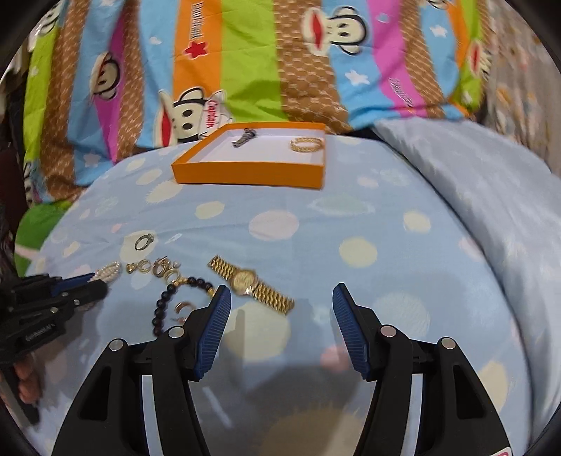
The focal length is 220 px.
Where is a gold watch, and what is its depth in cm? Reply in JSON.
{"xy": [244, 282], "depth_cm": 16.1}
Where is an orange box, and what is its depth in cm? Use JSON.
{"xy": [195, 167], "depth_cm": 26.0}
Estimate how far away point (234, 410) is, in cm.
9.7
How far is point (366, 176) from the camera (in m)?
0.275
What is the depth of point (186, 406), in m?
0.042
